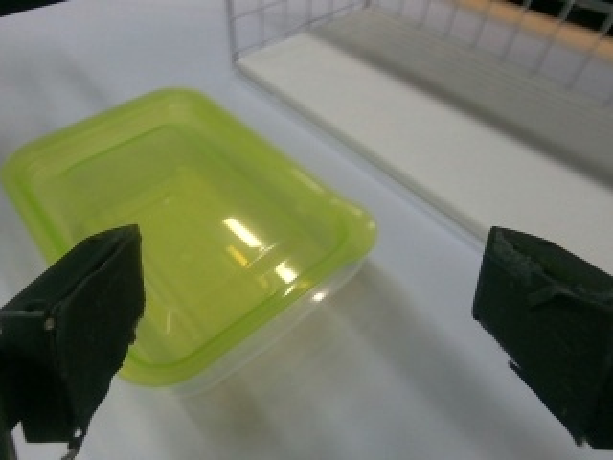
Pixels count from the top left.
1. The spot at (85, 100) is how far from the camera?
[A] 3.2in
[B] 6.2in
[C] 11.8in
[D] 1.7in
C
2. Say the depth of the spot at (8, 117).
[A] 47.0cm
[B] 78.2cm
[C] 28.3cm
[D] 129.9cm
C
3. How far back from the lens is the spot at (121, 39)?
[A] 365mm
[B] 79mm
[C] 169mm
A
